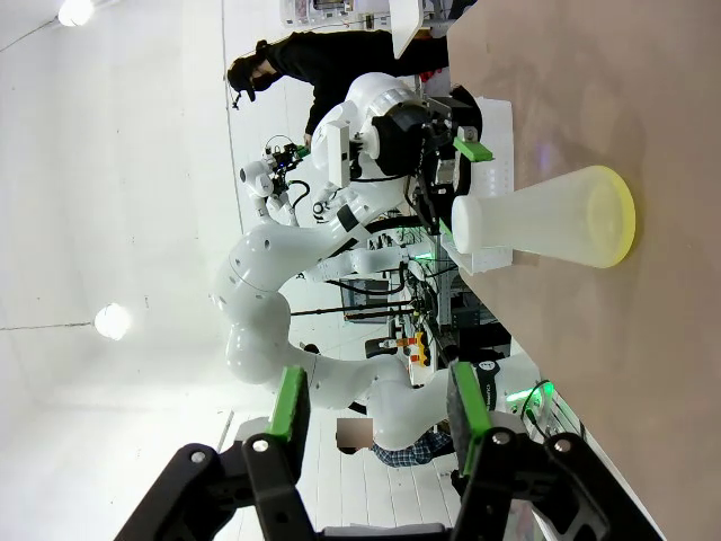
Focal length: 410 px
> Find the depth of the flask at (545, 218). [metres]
Looks like 0.366 metres.
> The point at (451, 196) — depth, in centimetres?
Approximately 44.4 centimetres.
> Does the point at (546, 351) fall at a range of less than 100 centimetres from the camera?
yes
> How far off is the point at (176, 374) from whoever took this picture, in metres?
Depth: 4.273 metres.
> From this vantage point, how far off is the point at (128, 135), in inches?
142.2 inches from the camera.
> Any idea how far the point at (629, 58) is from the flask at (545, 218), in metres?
Looks like 0.183 metres.
